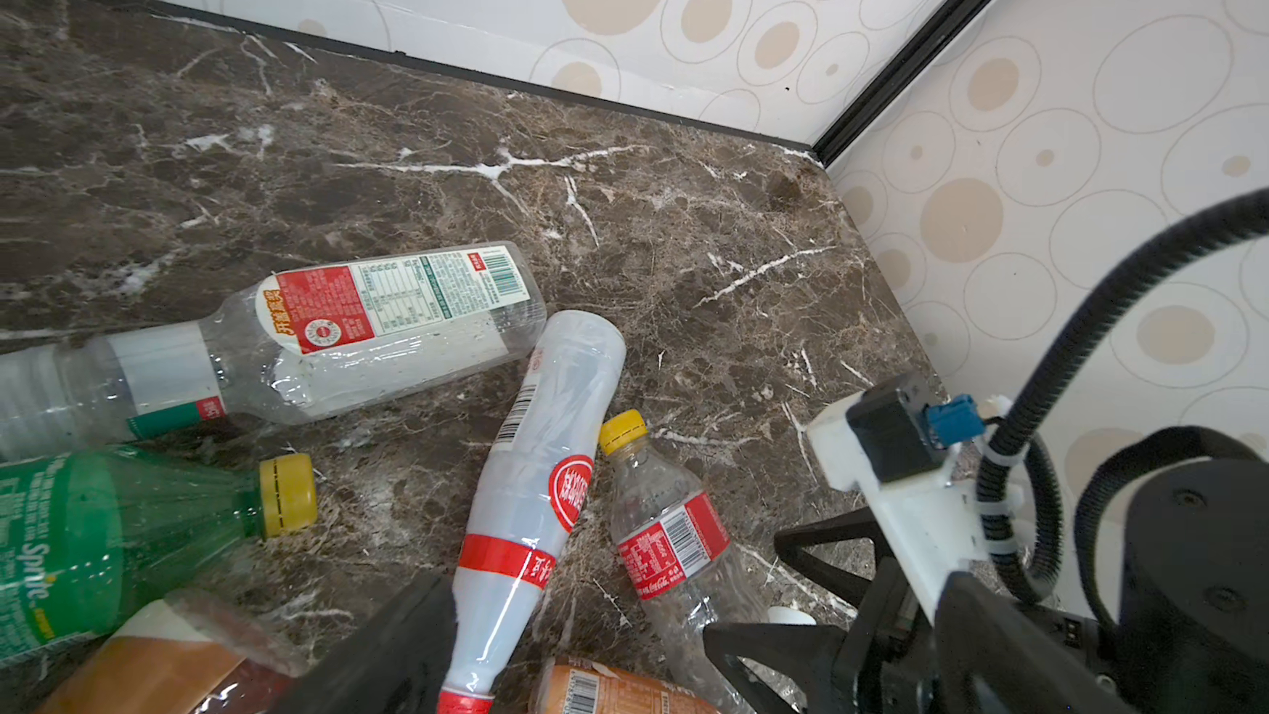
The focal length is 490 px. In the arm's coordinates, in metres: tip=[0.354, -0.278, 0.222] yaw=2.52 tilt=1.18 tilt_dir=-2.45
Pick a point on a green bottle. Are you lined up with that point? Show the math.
Green bottle: at (118, 521)
Spot straight below the gripper: (475, 665)
Error right in the picture ~ -0.132 m
Error up in the picture ~ 0.032 m
Picture right, in the arm's axes = (cos(yaw), sin(yaw)) = (cos(2.52), sin(2.52)) = (-0.813, 0.582)
Picture up, in the arm's axes = (-sin(yaw), cos(yaw)) = (-0.582, -0.813)
Move = error right * picture right + error up * picture up = -0.132 * (-0.813, 0.582) + 0.032 * (-0.582, -0.813) = (0.089, -0.103) m
Target = tip + move = (0.354, -0.278) + (0.089, -0.103) = (0.443, -0.381) m
Distance to move = sqrt(0.089**2 + (-0.103)**2) = 0.136 m
Lined up (within 0.02 m)? 0.136 >= 0.02, so no
